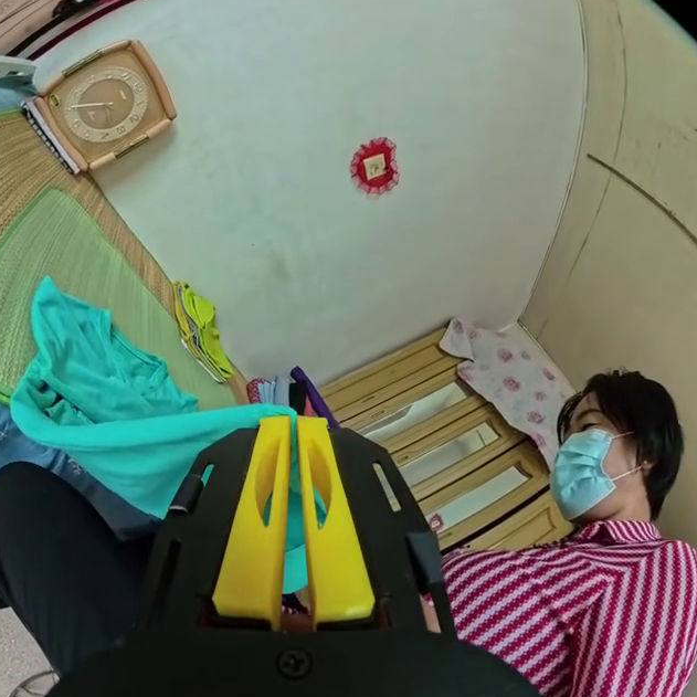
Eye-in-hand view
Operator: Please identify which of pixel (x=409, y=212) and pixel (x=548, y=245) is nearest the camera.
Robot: Pixel (x=409, y=212)
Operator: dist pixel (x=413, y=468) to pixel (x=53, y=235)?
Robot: Approximately 2.11 metres
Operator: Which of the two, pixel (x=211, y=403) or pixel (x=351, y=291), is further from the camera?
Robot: Pixel (x=351, y=291)
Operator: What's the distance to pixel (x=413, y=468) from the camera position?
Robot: Approximately 1.94 metres
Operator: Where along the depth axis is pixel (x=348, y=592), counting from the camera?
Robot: Approximately 0.05 metres
